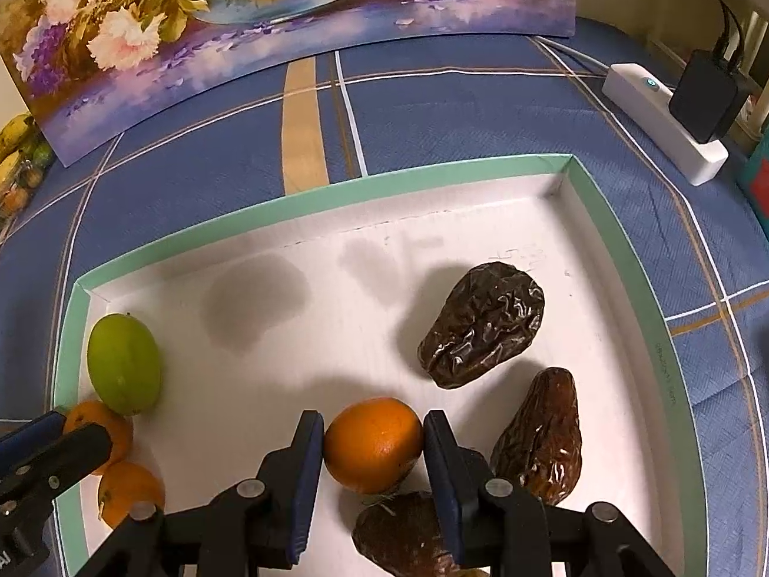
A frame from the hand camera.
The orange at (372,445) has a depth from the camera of 10.2 cm.
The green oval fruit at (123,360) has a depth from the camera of 13.6 cm.
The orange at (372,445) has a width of 2.8 cm.
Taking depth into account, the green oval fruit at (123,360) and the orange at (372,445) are 11.9 cm apart.
